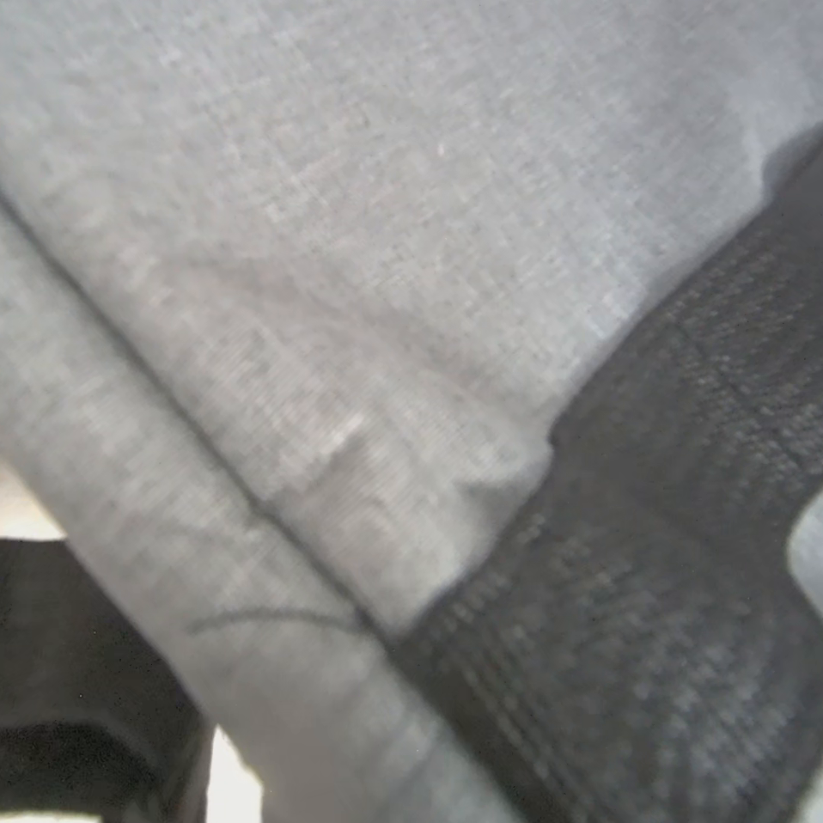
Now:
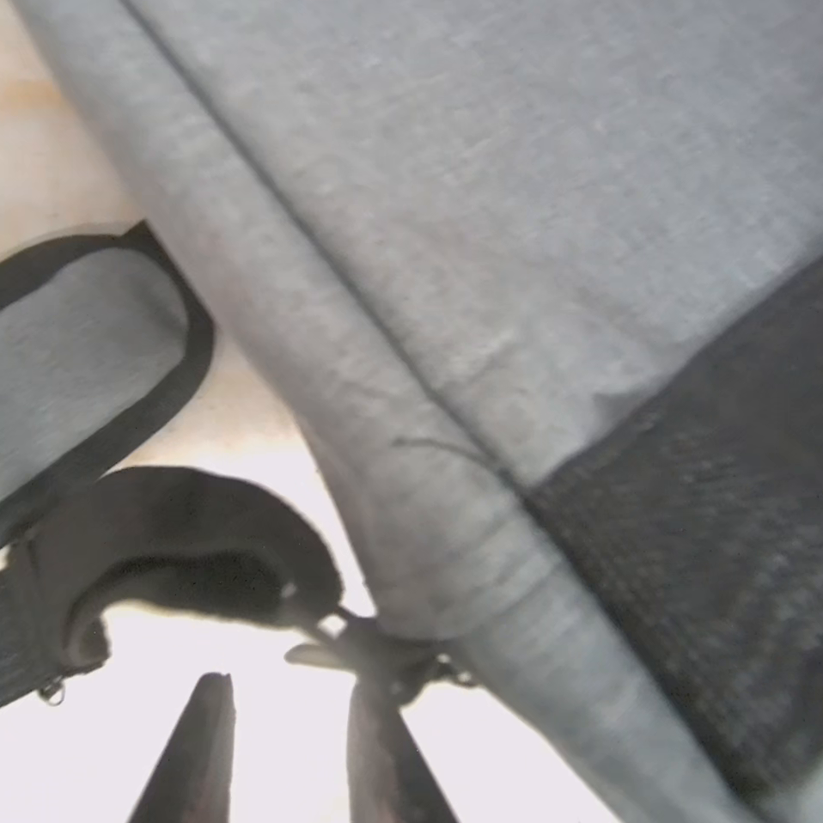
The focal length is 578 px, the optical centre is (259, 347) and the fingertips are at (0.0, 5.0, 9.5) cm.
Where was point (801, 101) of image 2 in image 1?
[635, 132]
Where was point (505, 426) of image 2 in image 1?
[358, 553]
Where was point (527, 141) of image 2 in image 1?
[363, 165]
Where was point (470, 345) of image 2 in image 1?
[305, 442]
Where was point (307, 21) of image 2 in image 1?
out of view
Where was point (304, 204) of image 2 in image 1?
[60, 245]
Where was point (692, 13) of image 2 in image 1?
[531, 29]
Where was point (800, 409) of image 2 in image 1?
[657, 477]
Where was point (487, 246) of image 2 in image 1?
[321, 297]
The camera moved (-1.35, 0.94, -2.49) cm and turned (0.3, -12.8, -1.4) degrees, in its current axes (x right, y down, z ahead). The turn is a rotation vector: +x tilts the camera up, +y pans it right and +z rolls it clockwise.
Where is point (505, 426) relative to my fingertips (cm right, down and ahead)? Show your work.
In image 1: (358, 553)
Lens distortion: small
Corrected for the turn = (358, 553) rotated by (-0.3, 12.8, 1.4) degrees = (493, 574)
Shift in y = 574 - 426 = 148 px
Pixels from centre = 574 - 347 = 227 px
Depth = (focal length * move down - pixels from centre * move ahead) / shift = (578 * 0.94 - 227 * (-2.49)) / 148 = (543.32 - (-565.23)) / 148 = 1108.55 / 148 = 7.5 cm
Right of the camera = (x - centre x) * depth / focal length = (505 - 259) * 7.5 / 578 = 3.2 cm
Down from the camera = (y - centre y) * depth / focal length = (426 - 347) * 7.5 / 578 = 1.0 cm
From the fingertips = (right, down, depth) - fingertips = (3.2, 1.0, 7.5) - (0.0, 5.0, 9.5) = (3.2, -4.0, -2.0) cm
Between the fingers? no
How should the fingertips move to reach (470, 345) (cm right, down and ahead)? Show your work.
In image 1: (305, 442)
Lens distortion: small
Corrected for the turn = (305, 442) rotated by (-0.3, 12.8, 1.4) degrees = (437, 452)
Shift in y = 452 - 345 = 107 px
Pixels from centre = 452 - 347 = 105 px
Depth = (focal length * move down - pixels from centre * move ahead) / shift = (578 * 0.94 - 105 * (-2.49)) / 107 = (543.32 - (-261.45)) / 107 = 804.77 / 107 = 7.5 cm
Right of the camera = (x - centre x) * depth / focal length = (470 - 259) * 7.5 / 578 = 2.7 cm
Down from the camera = (y - centre y) * depth / focal length = (345 - 347) * 7.5 / 578 = 0.0 cm
From the fingertips = (right, down, depth) - fingertips = (2.7, 0.0, 7.5) - (0.0, 5.0, 9.5) = (2.7, -5.0, -2.0) cm
Between the fingers? no
